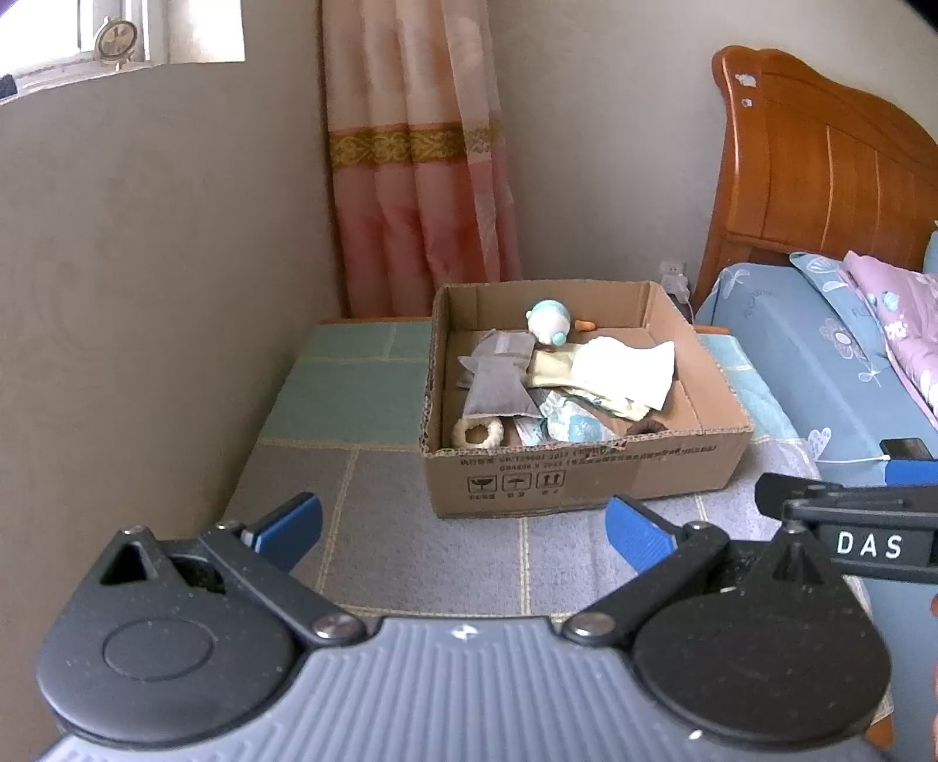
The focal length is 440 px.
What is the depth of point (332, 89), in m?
0.57
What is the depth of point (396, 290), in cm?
78.5
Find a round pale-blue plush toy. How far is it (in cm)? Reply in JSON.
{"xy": [549, 320], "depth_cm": 45.4}
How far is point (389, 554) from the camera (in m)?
0.31
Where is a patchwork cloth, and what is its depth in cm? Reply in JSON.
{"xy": [352, 398], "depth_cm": 44.3}
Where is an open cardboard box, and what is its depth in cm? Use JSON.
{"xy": [587, 475], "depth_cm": 30.2}
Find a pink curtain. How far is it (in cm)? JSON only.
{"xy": [416, 175], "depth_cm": 67.1}
